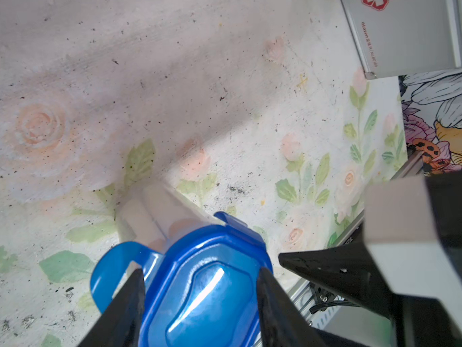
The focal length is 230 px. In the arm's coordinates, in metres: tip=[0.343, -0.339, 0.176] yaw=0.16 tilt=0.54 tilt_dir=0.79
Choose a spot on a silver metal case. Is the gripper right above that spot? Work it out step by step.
Silver metal case: pixel (404, 17)
Spot straight below the gripper: (185, 255)
Error right in the picture ≈ 0.353 m
Error up in the picture ≈ 0.186 m
Picture right, in the arm's axes = (cos(yaw), sin(yaw)) = (cos(0.16), sin(0.16)) = (0.987, 0.159)
Picture up, in the arm's axes = (-sin(yaw), cos(yaw)) = (-0.159, 0.987)
Move = error right · picture right + error up · picture up = 0.353 · (0.987, 0.159) + 0.186 · (-0.159, 0.987) = (0.319, 0.240) m
Target = tip + move = (0.343, -0.339) + (0.319, 0.240) = (0.662, -0.099) m
Distance to move = √(0.319² + 0.240²) = 0.399 m
Lined up (within 0.02 m)? 0.399 ≥ 0.02, so no
